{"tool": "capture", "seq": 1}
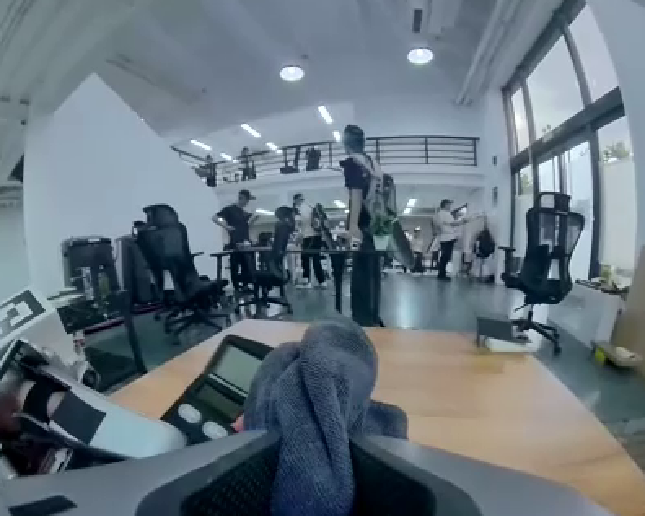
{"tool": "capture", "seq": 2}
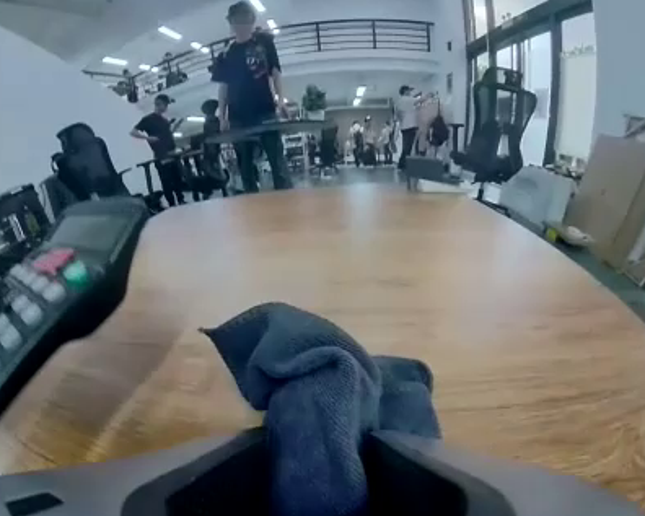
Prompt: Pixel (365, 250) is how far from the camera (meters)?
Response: Roughly 0.33 metres

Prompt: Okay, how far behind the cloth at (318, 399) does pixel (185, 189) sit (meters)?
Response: Roughly 2.42 metres

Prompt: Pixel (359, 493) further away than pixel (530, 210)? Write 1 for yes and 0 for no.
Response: 0

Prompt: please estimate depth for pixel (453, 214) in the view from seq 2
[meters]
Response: Roughly 0.49 metres

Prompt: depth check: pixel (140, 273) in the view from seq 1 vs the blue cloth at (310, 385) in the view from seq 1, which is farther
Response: Pixel (140, 273) in the view from seq 1

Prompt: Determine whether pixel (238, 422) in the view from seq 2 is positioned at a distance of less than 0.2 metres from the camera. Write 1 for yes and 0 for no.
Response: 1

